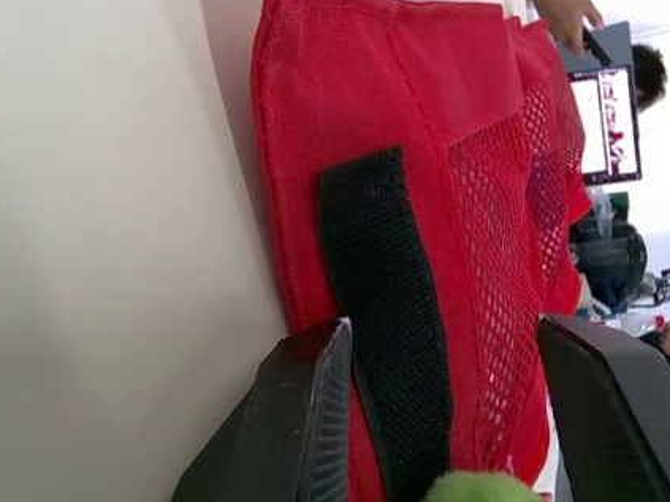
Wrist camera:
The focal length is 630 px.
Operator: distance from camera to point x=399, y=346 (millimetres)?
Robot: 107 millimetres.
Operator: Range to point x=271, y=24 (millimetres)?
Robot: 93 millimetres.
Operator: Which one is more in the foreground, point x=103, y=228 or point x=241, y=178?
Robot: Point x=103, y=228.
